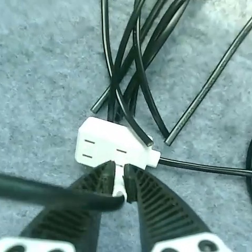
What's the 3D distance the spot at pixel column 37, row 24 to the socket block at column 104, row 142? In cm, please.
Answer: Looks like 10.4 cm.
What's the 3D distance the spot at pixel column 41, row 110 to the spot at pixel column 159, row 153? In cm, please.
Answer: Looks like 9.5 cm.
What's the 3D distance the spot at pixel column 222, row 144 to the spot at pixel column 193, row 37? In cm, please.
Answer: Looks like 7.9 cm.
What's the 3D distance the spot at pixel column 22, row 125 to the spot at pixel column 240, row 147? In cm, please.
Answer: Looks like 16.2 cm.
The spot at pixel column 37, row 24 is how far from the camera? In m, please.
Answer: 0.180 m.
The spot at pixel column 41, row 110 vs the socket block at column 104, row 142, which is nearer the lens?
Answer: The socket block at column 104, row 142, I think.
